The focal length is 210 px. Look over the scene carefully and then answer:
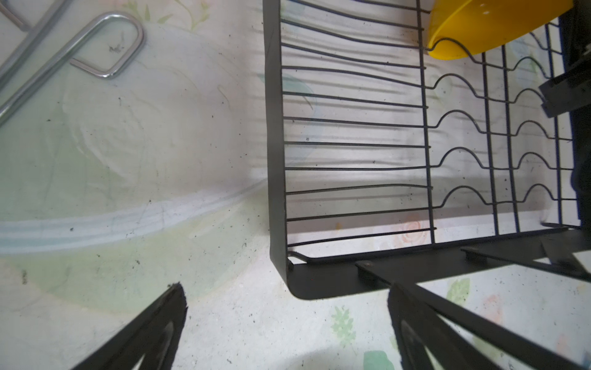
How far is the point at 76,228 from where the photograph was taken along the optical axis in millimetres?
135

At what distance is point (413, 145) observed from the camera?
0.212m

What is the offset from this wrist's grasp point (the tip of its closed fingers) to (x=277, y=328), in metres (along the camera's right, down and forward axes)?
(-0.008, 0.064, 0.076)

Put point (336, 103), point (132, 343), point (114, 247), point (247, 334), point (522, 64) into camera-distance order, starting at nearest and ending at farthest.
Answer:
1. point (132, 343)
2. point (114, 247)
3. point (247, 334)
4. point (336, 103)
5. point (522, 64)

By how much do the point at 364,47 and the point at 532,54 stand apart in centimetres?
23.2

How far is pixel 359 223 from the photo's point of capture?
0.194 meters

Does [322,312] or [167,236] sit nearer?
[167,236]

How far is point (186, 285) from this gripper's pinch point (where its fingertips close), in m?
0.096

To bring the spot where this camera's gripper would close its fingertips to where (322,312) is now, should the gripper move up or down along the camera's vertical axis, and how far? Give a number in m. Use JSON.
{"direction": "down", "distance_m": 0.059}

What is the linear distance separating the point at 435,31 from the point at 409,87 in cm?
4.7

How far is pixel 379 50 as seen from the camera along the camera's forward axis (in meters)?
0.204

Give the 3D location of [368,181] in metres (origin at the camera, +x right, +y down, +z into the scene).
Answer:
(0.076, 0.003, 0.198)

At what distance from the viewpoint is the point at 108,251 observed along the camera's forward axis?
139 millimetres

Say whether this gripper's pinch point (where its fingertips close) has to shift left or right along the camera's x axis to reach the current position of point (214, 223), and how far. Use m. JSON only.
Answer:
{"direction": "left", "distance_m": 0.056}

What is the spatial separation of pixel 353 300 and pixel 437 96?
214mm

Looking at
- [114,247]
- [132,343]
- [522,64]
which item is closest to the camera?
[132,343]

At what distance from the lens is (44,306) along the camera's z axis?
12.8 cm

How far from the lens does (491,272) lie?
24.7 cm

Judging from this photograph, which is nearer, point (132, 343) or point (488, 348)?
point (132, 343)

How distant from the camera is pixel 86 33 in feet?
0.461

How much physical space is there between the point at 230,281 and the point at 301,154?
0.111 metres

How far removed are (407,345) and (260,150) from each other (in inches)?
5.57

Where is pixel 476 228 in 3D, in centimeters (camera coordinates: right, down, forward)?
(21.7, 5.4, 23.9)

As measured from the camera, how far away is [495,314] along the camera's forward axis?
0.246 m

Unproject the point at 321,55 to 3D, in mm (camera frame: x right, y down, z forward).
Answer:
(30, -104, 188)

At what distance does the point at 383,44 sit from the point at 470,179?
16.9 cm
